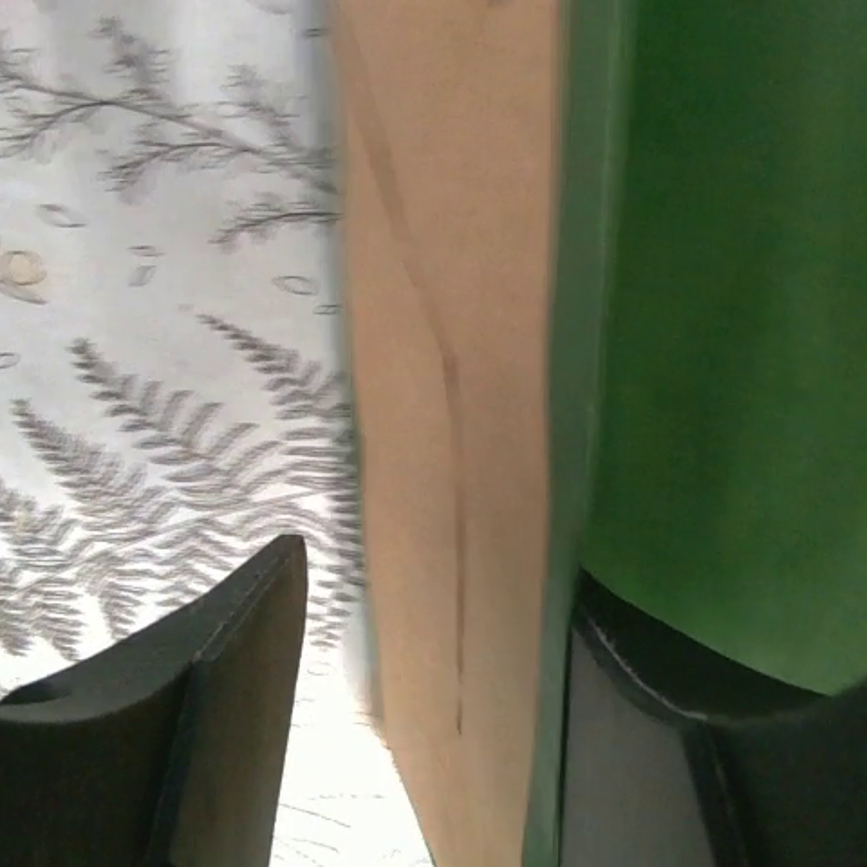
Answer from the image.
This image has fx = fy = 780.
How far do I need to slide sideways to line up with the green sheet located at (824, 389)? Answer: right by 10.3 cm
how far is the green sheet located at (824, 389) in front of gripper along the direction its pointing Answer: 5.5 cm
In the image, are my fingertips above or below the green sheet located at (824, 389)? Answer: below
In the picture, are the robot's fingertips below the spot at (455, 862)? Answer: no
